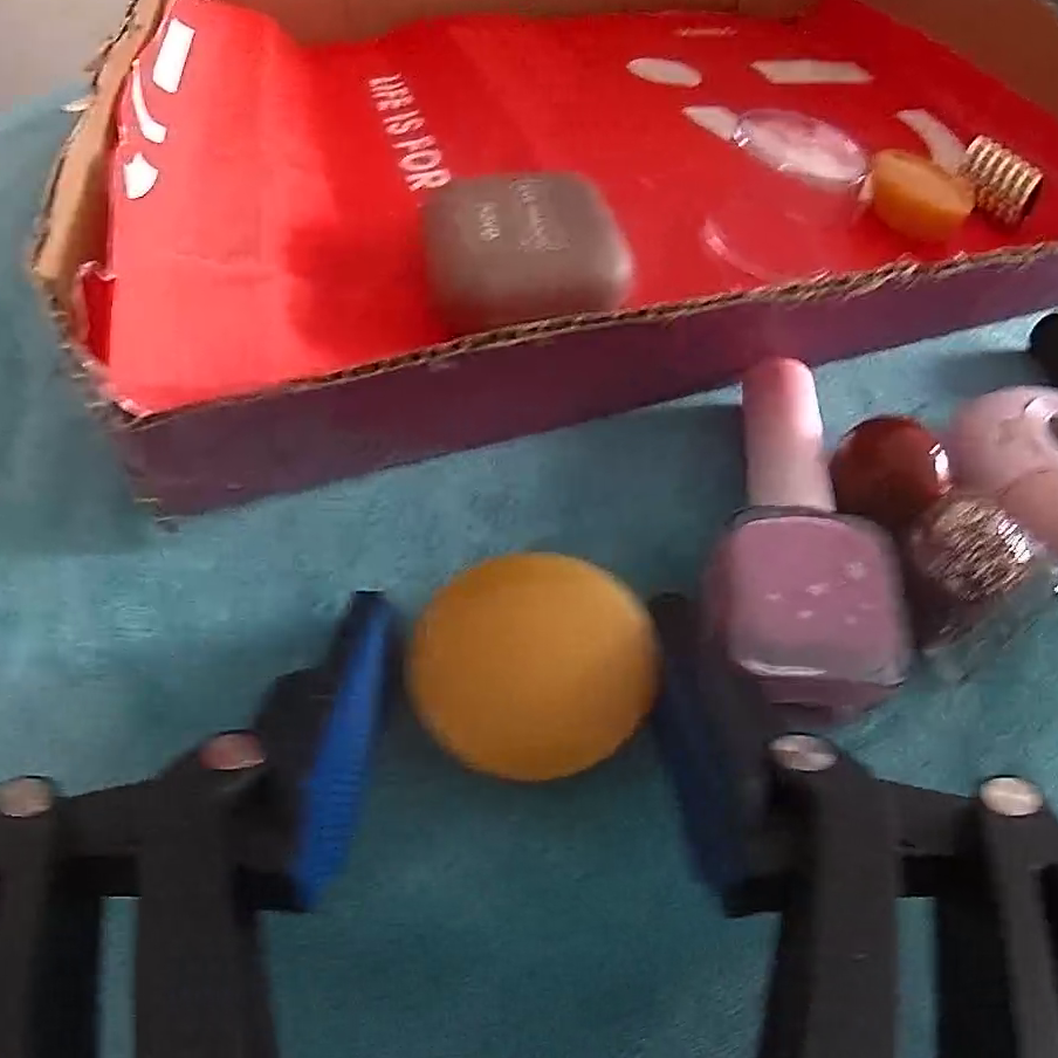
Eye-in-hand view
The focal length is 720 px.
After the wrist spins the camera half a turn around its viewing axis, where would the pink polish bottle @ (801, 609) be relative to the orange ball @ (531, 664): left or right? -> Left
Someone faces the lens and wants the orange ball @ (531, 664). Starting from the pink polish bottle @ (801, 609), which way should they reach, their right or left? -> Right
